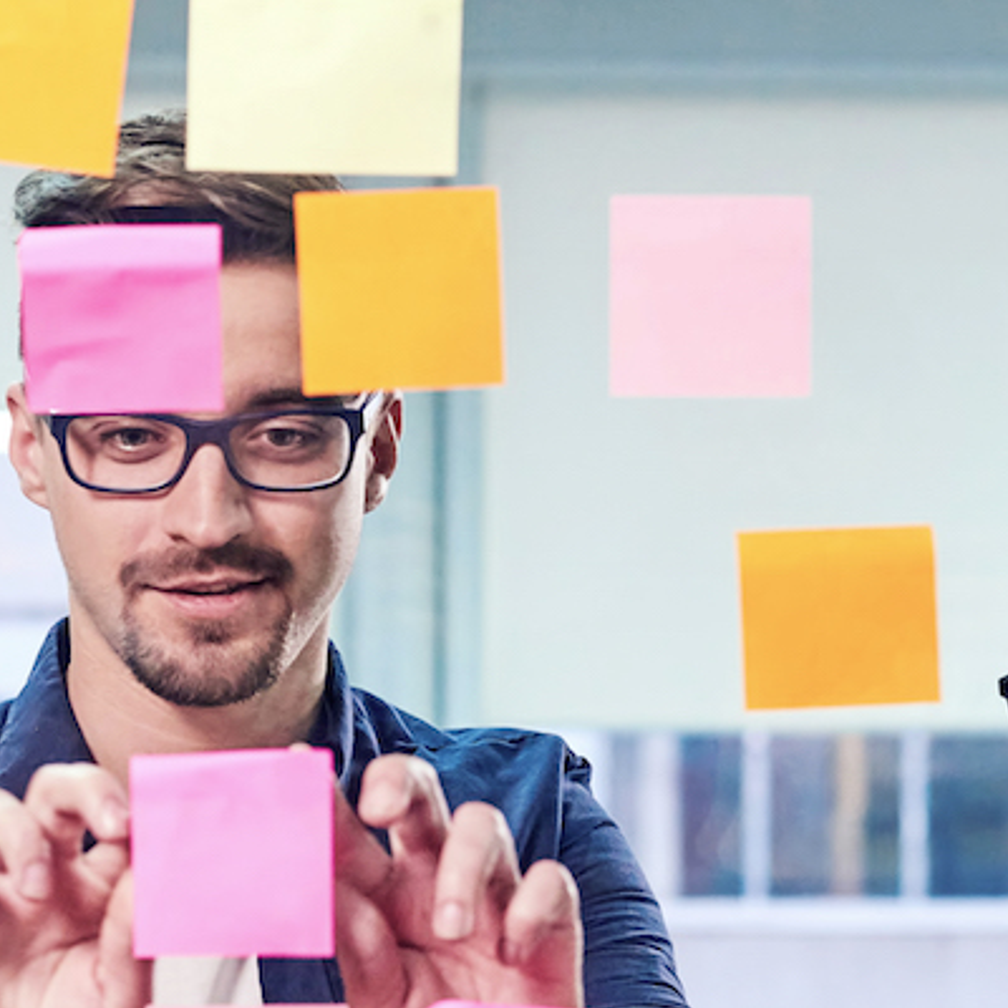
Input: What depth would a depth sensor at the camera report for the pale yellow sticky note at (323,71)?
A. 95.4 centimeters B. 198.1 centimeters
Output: A
